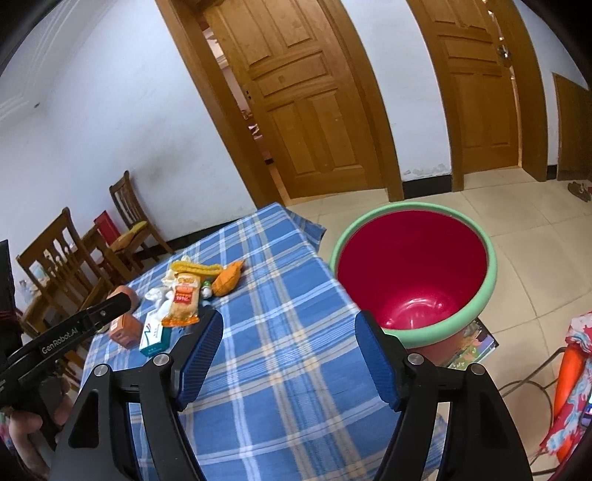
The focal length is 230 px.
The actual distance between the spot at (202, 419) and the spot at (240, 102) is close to 6.2 ft.
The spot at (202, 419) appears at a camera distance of 0.6 ft.
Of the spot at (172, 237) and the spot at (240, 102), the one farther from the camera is the spot at (172, 237).
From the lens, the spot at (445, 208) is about 1.0 ft away.
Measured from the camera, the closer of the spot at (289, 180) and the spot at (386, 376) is the spot at (386, 376).
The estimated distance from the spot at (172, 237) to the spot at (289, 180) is 4.0 ft.
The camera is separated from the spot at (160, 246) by 6.6 ft.
